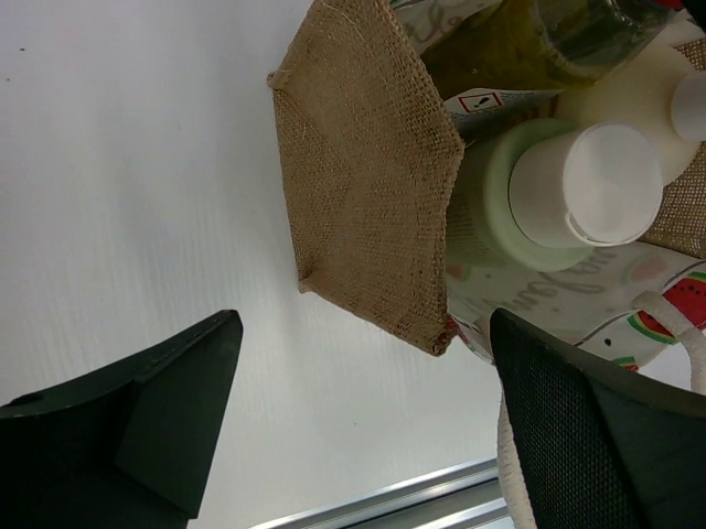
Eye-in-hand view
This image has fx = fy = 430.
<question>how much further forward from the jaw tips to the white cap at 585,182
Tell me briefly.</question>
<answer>Around 4.7 centimeters forward.</answer>
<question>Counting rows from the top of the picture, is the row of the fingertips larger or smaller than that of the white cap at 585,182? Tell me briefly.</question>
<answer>The row number is larger for the fingertips.</answer>
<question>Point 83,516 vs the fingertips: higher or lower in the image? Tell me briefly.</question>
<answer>In the image, point 83,516 appears lower than the fingertips.</answer>
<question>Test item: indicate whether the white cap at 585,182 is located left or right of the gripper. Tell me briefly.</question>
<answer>The white cap at 585,182? right.</answer>
